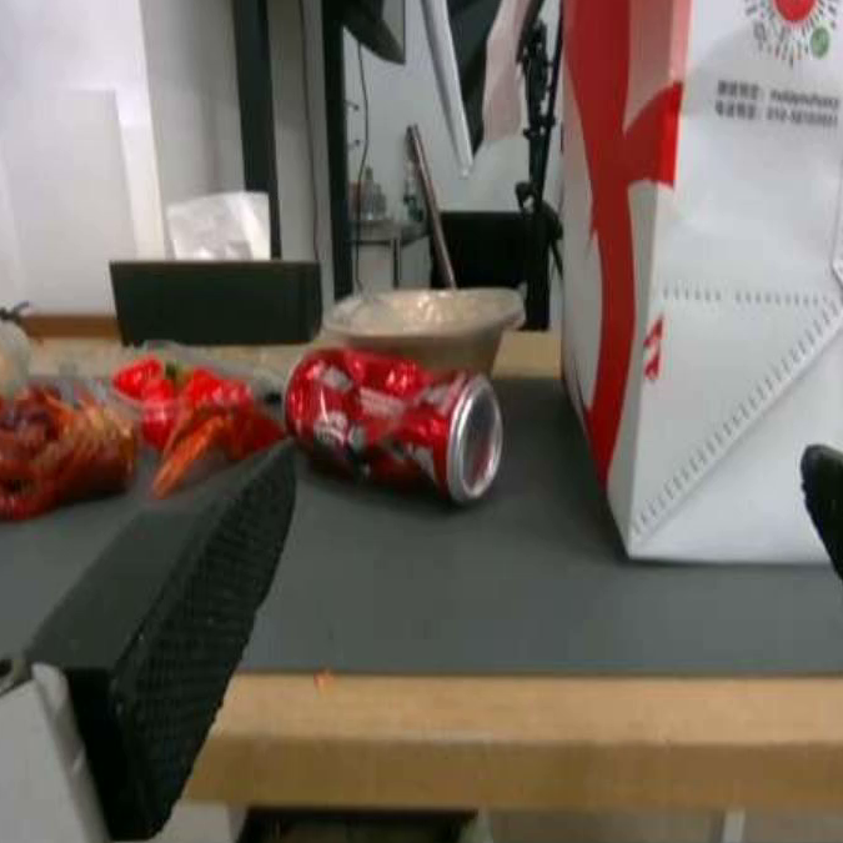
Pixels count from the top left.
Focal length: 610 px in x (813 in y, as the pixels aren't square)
[request] Which of the takeout bag and the crushed red soda can is the camera farther from?
[reply] the crushed red soda can
[request] What length does the crushed red soda can have? Report lengths in cm. A rough figure will do. Write numbers in words.
[reply] fifteen centimetres
